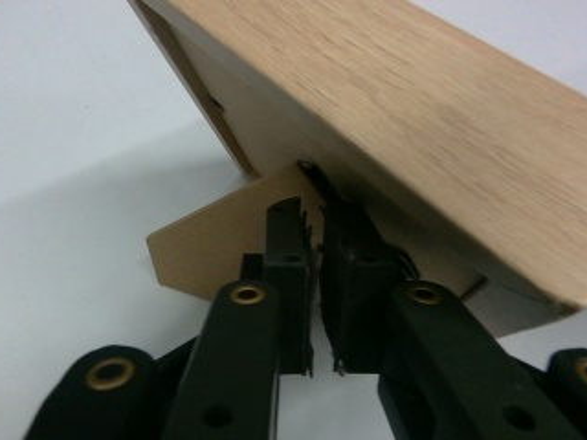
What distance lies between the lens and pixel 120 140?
0.200 meters

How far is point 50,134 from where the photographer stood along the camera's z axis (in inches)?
7.72

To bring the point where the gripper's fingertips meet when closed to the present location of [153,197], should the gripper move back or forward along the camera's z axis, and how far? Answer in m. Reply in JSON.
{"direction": "forward", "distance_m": 0.068}

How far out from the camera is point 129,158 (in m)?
0.193

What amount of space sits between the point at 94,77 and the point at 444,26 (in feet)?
0.725

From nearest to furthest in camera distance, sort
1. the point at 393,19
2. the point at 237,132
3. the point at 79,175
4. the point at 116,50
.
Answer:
the point at 393,19 → the point at 237,132 → the point at 79,175 → the point at 116,50

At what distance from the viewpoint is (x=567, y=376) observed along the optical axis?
5.2 cm

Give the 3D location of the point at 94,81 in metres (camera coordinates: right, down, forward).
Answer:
(-0.116, -0.081, 0.224)

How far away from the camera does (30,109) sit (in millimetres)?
206

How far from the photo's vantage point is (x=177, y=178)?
0.620ft

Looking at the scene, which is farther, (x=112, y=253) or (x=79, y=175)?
(x=79, y=175)

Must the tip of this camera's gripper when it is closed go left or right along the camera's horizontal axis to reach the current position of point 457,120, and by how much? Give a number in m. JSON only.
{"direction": "right", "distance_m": 0.017}

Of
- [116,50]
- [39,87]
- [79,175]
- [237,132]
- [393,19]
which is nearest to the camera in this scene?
[393,19]

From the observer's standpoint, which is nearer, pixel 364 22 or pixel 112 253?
pixel 364 22

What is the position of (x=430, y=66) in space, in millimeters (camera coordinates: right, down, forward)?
(21, -24, 63)

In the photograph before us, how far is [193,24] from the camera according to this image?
70mm

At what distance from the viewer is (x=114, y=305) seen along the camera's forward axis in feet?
0.488

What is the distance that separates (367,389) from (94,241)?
0.124 metres

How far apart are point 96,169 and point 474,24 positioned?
0.984ft

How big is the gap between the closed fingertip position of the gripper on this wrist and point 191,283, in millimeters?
59

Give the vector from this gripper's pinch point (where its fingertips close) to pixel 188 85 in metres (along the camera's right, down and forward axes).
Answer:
(-0.038, -0.048, 0.009)

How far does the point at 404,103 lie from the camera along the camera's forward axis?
0.180ft

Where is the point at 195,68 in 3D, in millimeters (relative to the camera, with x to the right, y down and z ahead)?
(-29, -44, 114)

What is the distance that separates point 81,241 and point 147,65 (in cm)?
13.0

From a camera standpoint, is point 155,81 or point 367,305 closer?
point 367,305

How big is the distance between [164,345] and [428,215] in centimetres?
12.1

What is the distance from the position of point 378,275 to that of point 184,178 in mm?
138
